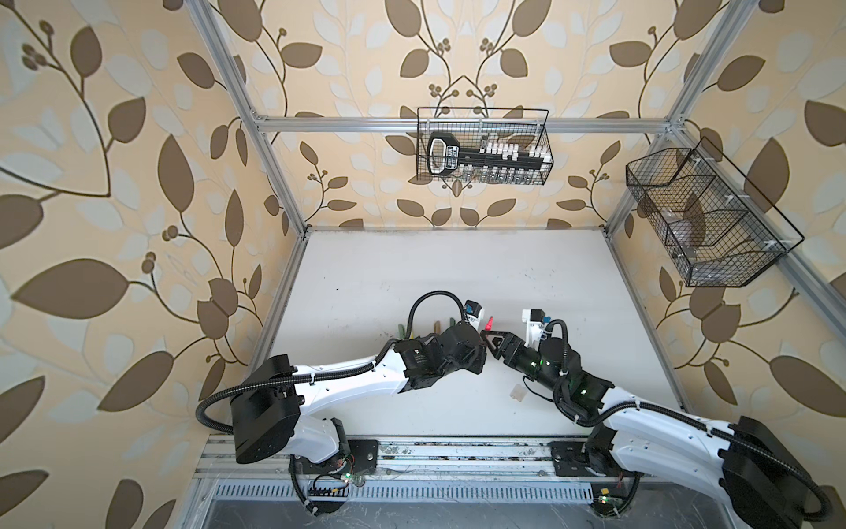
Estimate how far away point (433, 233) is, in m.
1.219
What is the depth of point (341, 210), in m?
1.198
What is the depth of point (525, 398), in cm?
84.0
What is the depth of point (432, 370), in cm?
56.9
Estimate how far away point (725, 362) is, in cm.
77.2
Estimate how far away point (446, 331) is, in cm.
59.1
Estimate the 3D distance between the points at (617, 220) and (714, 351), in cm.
53.7
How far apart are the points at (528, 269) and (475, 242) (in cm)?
23.1
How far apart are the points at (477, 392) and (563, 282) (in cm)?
47.5
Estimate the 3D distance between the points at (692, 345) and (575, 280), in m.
0.347
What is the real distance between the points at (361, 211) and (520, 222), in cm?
60.3
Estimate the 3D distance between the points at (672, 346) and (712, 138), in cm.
57.3
